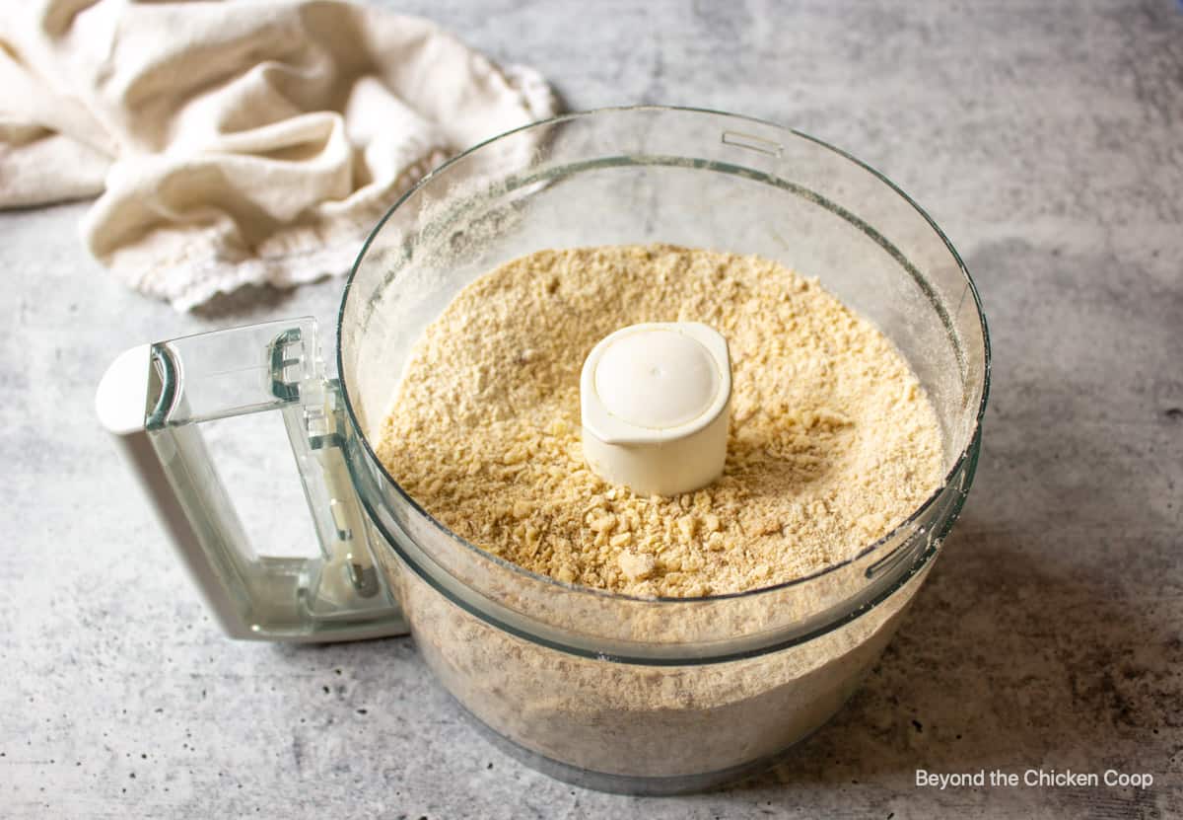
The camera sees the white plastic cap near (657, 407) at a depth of 0.565 m.
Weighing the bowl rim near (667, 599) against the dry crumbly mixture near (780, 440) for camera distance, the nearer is the bowl rim.
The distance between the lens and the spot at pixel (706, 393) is 0.567 m.
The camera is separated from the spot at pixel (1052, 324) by 0.737 m.
